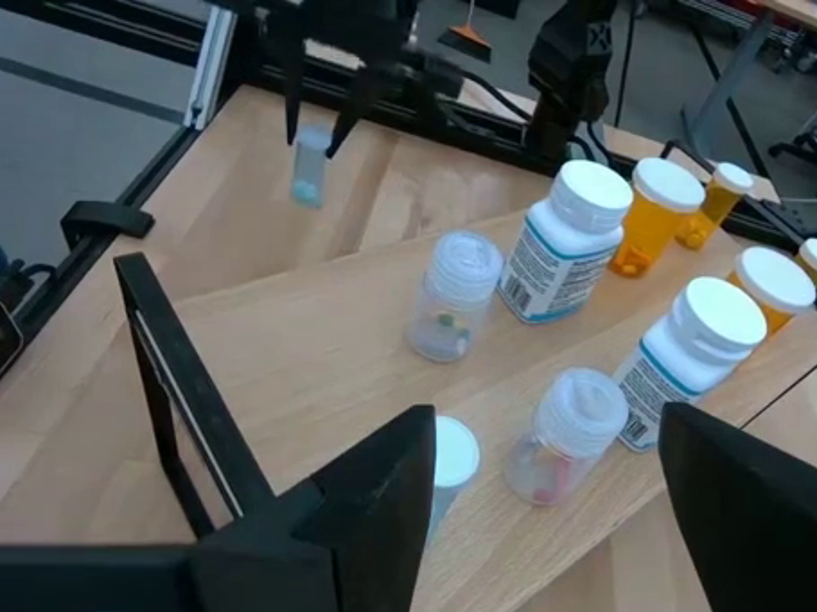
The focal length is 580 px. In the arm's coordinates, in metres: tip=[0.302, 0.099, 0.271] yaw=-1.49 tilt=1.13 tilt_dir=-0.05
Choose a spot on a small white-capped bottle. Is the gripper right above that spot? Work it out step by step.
Small white-capped bottle: at (582, 411)
Spot straight below the gripper: below the picture
Offset right in the picture ≈ 0.045 m
Offset up in the picture ≈ 0.064 m
Picture right, in the arm's axes = (cos(yaw), sin(yaw)) = (cos(-1.49), sin(-1.49)) = (0.081, -0.997)
Picture up, in the arm's axes = (-sin(yaw), cos(yaw)) = (0.997, 0.081)
Move = offset right × picture right + offset up × picture up = 0.045 × (0.081, -0.997) + 0.064 × (0.997, 0.081) = (0.067, -0.040) m
New position = tip + move = (0.302, 0.099) + (0.067, -0.040) = (0.369, 0.059) m
Length of the move = √(0.067² + (-0.040)²) = 0.078 m
Lined up (within 0.02 m)? 0.078 ≥ 0.02, so no
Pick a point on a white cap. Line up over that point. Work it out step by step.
White cap: at (665, 182)
Spot straight below the gripper: below the picture
Offset right in the picture ≈ 0.115 m
Offset up in the picture ≈ 0.235 m
Picture right, in the arm's axes = (cos(yaw), sin(yaw)) = (cos(-1.49), sin(-1.49)) = (0.081, -0.997)
Picture up, in the arm's axes = (-sin(yaw), cos(yaw)) = (0.997, 0.081)
Move = offset right × picture right + offset up × picture up = 0.115 × (0.081, -0.997) + 0.235 × (0.997, 0.081) = (0.244, -0.096) m
New position = tip + move = (0.302, 0.099) + (0.244, -0.096) = (0.546, 0.003) m
Length of the move = √(0.244² + (-0.096)²) = 0.262 m
Lined up to begin with (within 0.02 m)? 0.262 ≥ 0.02, so no
